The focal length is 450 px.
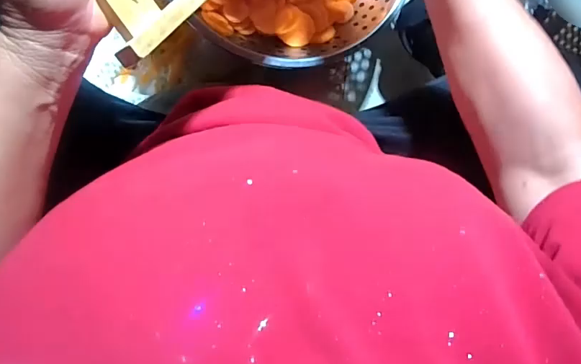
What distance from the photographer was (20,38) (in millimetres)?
174

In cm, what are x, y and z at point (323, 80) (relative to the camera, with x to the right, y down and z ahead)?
(5.9, -18.3, 78.4)

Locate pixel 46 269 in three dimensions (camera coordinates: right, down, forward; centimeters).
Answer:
(-11.6, 4.7, 18.8)

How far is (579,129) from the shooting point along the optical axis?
25.4cm

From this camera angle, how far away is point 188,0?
0.22 meters

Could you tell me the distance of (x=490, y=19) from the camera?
0.27 m

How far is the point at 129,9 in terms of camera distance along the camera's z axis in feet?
0.68

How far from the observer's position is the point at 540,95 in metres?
0.26

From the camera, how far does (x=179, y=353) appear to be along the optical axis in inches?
6.21

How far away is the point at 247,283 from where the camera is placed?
174mm

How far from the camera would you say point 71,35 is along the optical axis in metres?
0.19

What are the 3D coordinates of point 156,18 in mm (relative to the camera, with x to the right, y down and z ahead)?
(-70, -81, 209)
